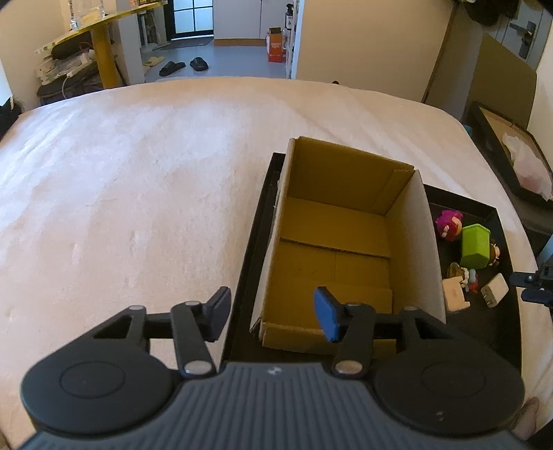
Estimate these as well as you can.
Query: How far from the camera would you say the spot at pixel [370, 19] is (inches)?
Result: 41.5
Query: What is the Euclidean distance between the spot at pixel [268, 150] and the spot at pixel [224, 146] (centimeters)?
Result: 7.8
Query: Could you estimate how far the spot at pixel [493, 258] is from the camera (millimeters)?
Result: 293
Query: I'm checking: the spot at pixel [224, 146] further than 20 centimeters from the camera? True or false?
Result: true
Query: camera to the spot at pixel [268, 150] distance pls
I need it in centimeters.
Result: 42.4
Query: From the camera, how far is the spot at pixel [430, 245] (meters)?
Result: 0.217
